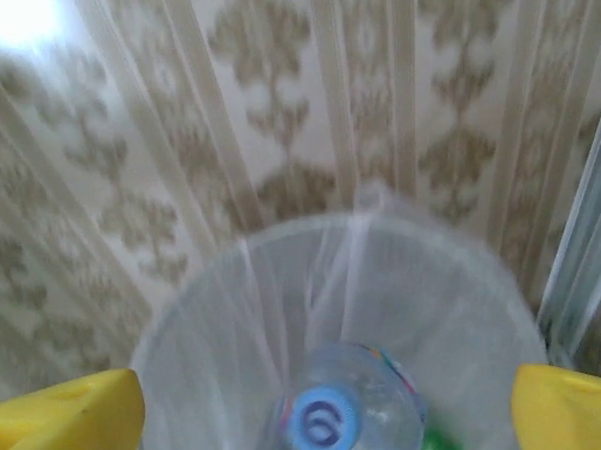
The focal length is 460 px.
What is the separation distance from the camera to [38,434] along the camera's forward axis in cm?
6.8

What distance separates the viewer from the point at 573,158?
40.1 centimetres

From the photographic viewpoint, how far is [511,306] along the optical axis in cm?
29.4

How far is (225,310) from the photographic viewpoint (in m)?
0.382

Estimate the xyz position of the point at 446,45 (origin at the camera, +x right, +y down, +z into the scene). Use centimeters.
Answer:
(10.4, -12.9, 31.8)

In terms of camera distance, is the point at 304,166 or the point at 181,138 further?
the point at 304,166

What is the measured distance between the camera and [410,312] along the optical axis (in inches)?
16.07

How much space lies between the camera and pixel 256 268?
390 millimetres

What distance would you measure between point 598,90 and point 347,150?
0.209 meters

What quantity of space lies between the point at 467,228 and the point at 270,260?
20.4 centimetres

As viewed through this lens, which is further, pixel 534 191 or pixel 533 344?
pixel 534 191

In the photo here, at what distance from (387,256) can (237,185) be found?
14.0 centimetres

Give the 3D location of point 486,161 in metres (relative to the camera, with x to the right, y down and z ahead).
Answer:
(0.165, -0.056, 0.396)

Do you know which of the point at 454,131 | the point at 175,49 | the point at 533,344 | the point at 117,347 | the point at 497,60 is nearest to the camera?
the point at 533,344

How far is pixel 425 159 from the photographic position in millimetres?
387

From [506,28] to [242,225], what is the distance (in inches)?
10.44

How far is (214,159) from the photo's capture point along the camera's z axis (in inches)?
14.46

